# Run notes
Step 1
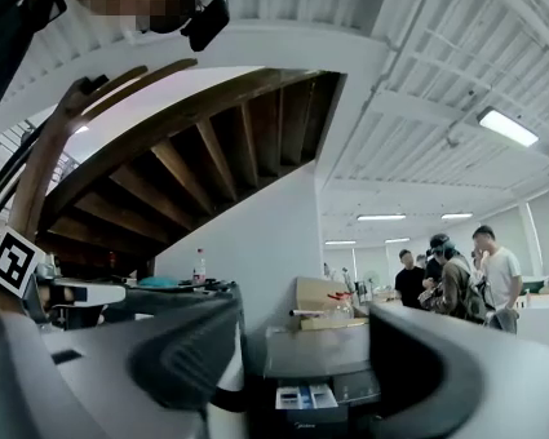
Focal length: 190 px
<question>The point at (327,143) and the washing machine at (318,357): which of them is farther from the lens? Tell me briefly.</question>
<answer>That would be the point at (327,143).</answer>
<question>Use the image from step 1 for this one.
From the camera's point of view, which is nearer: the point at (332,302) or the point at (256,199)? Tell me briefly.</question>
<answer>The point at (332,302) is closer to the camera.</answer>
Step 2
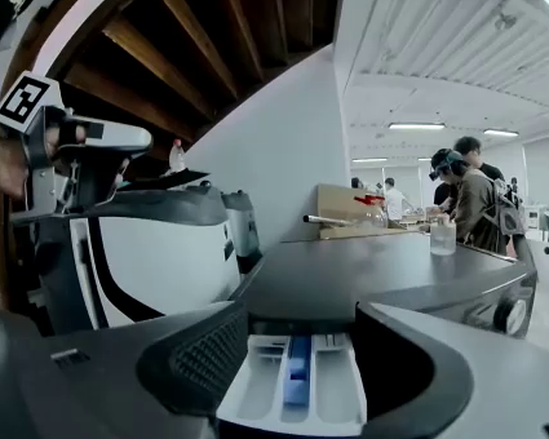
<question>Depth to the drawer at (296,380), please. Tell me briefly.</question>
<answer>Roughly 0.20 meters from the viewpoint.</answer>
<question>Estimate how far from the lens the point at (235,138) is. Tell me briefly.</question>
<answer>It's about 1.64 meters away.</answer>
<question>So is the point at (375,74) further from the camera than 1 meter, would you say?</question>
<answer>Yes</answer>
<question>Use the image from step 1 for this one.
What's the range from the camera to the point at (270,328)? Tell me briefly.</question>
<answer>Close to 1.66 meters.</answer>
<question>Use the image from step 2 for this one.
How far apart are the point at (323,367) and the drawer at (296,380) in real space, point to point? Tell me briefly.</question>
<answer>roughly 0.05 meters</answer>
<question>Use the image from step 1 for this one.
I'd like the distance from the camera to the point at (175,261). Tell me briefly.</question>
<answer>1.93 meters.</answer>
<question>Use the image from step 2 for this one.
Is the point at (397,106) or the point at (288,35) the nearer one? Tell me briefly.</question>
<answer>The point at (288,35) is closest.</answer>
